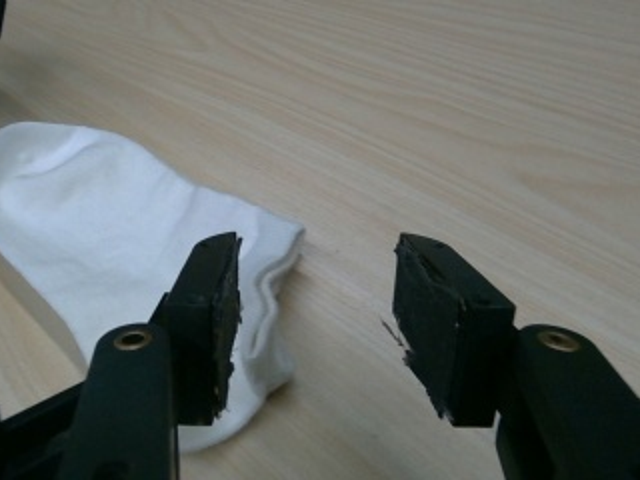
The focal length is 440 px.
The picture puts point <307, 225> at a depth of 0.188 m.
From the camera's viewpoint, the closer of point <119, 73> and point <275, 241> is point <275, 241>.
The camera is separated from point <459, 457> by 0.134 m.
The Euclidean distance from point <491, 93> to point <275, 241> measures 0.147 m.
